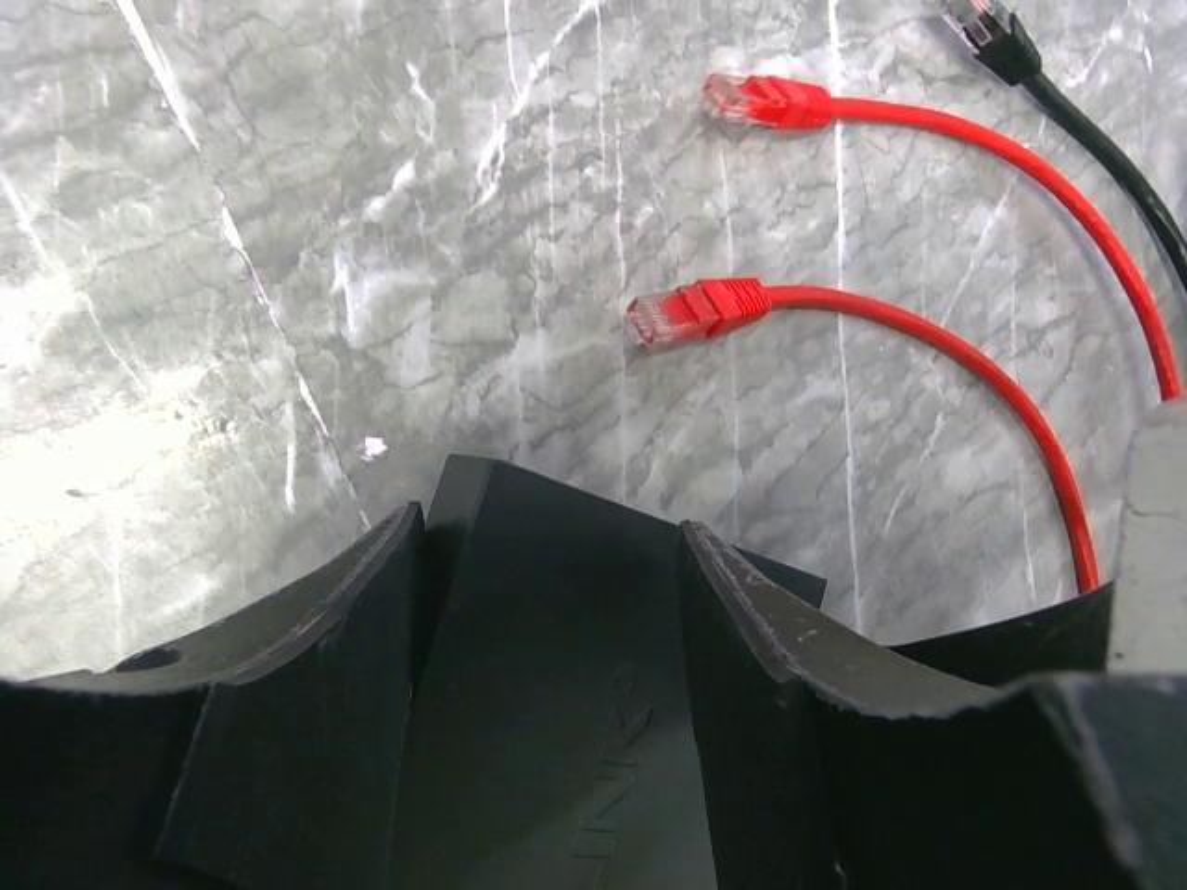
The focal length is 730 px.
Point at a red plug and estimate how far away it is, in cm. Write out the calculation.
Pixel: (781, 102)
Endpoints: (765, 126), (772, 76)
Size in pixels = sqrt((772 - 765)^2 + (126 - 76)^2) = 50 px
Physical size ≈ 1.5 cm
Distance = focal length * physical size / size in pixels = 730 * 1.5 / 50 = 21.9 cm
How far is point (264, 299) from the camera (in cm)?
16.2
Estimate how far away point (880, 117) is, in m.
0.228
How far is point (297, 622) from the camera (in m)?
0.090
